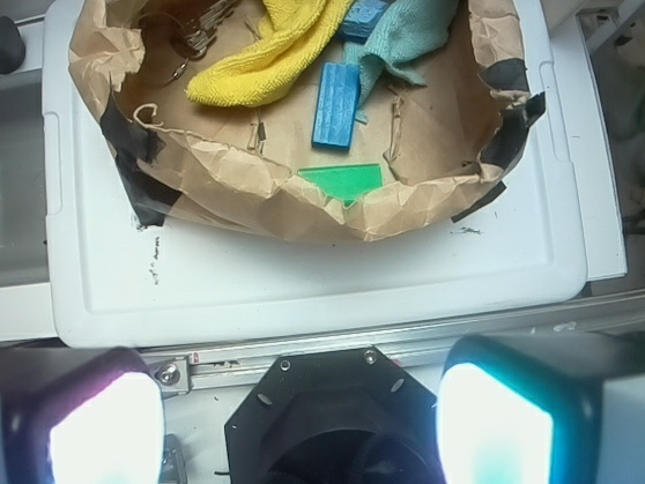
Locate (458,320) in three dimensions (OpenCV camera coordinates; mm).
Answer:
(102, 59, 293)

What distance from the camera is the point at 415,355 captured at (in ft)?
0.938

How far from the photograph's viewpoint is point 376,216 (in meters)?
0.188

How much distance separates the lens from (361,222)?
7.36 inches

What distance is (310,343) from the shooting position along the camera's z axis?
11.13 inches

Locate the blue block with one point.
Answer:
(338,104)

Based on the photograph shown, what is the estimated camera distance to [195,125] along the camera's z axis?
0.889 feet

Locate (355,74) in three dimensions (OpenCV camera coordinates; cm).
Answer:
(2.4, -12.1, 27.4)

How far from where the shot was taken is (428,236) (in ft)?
0.960

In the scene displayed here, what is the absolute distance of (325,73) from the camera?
27.2cm

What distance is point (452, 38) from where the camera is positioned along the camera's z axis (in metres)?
0.280
